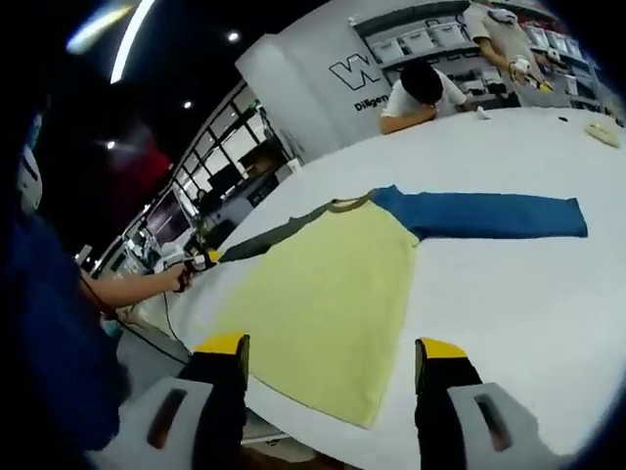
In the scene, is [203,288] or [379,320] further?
[203,288]

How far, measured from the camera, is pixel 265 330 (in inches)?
11.84

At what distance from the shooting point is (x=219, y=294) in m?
0.488

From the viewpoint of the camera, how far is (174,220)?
825 mm

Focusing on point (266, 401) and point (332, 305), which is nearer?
point (266, 401)

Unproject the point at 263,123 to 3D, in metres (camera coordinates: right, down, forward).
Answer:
(-0.860, -1.715, 2.531)

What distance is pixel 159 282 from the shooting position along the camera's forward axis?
1.441 feet

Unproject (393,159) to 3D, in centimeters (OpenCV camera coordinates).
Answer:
(22.9, -27.3, 60.6)

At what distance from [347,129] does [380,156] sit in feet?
7.445

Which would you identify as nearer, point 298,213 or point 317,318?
point 317,318

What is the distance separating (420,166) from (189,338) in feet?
2.419

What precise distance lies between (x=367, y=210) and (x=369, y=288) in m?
0.207

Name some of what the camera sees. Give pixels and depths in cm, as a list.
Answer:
- flat yellow shirt [324,294]: 30.2 cm

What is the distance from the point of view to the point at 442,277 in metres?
0.221

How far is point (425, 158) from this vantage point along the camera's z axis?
0.500 metres

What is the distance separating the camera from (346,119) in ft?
8.168

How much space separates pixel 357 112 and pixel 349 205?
258.9 centimetres

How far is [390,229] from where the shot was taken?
0.338 m
